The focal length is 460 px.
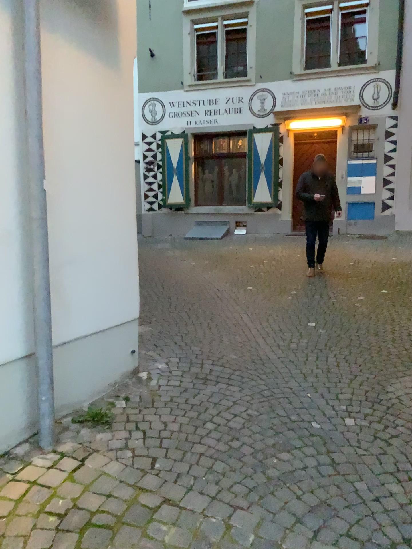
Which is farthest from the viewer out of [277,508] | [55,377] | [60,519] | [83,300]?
[83,300]

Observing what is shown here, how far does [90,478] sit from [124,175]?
170cm

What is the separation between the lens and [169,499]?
1.86 m

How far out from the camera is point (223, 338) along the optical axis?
12.9 ft

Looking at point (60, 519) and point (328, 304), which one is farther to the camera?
point (328, 304)

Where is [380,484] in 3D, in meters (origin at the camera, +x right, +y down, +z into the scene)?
(0.79, 0.98, 2.06)

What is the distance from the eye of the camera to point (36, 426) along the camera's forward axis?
2176mm

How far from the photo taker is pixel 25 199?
83.9 inches

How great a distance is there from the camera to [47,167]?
225 cm

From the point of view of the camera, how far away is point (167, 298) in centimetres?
500

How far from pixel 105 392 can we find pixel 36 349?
2.51 feet

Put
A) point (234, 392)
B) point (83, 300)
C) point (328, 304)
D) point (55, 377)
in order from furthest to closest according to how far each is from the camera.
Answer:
point (328, 304)
point (234, 392)
point (83, 300)
point (55, 377)

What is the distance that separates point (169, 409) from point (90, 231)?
1.12 m

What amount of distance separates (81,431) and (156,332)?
170 centimetres

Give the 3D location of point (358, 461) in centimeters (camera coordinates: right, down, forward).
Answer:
(75, 94, 223)

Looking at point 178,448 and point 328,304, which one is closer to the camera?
point 178,448

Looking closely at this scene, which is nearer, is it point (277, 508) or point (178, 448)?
point (277, 508)

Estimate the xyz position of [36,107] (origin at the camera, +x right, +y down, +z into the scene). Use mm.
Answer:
(-764, -731, 2062)

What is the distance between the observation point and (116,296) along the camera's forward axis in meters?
2.86

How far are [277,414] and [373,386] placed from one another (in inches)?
31.5

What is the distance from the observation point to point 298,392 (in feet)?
9.77

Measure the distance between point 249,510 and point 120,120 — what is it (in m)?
2.20

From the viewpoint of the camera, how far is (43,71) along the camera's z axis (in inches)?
85.6
